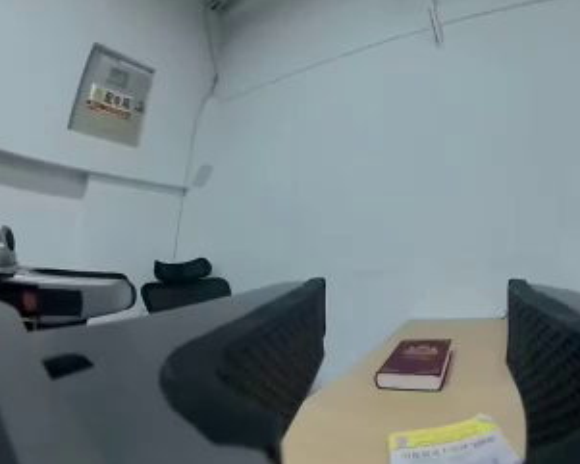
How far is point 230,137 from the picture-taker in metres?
1.98

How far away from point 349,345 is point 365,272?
0.36 meters

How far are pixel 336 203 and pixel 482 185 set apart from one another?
2.263 ft

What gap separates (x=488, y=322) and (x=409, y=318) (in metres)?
0.34

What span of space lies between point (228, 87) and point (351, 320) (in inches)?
68.39

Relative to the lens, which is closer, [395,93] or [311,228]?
[395,93]

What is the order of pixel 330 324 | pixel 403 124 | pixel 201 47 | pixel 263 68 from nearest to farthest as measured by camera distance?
pixel 403 124 < pixel 330 324 < pixel 263 68 < pixel 201 47

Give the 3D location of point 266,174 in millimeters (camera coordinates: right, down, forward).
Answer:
(-139, -322, 1732)

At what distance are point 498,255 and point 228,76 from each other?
210.4 centimetres

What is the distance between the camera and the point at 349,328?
138.6cm

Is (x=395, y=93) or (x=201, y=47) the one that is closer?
(x=395, y=93)

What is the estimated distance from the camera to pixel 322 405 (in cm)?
66.4

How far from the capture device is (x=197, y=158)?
80.50 inches

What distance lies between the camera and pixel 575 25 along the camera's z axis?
58.8 cm

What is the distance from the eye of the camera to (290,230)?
5.280ft

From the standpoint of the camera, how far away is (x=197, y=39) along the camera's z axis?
6.585 feet

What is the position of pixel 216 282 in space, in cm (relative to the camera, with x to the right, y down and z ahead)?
(-44.0, 30.2, 191.8)

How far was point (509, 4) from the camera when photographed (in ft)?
2.52

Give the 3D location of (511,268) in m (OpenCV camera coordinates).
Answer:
(0.787, 0.190, 0.900)

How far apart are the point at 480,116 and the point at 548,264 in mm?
658

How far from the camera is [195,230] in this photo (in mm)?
2086

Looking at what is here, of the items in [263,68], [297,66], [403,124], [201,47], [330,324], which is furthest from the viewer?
[201,47]

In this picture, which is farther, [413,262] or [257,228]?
[257,228]
